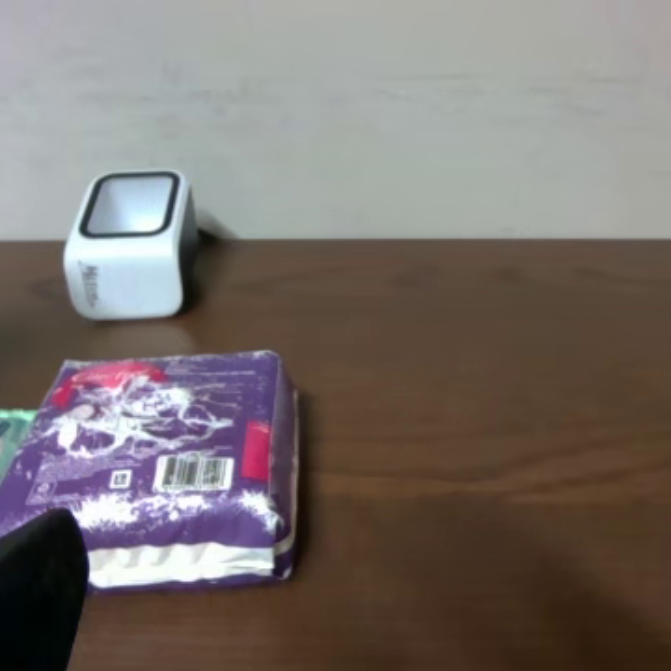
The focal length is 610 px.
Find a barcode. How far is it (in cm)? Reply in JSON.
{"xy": [200, 474], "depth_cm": 25.4}
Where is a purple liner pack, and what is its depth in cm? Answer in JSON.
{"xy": [159, 453], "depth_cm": 26.3}
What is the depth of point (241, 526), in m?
0.248
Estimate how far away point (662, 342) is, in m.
0.438
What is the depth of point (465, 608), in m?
0.261
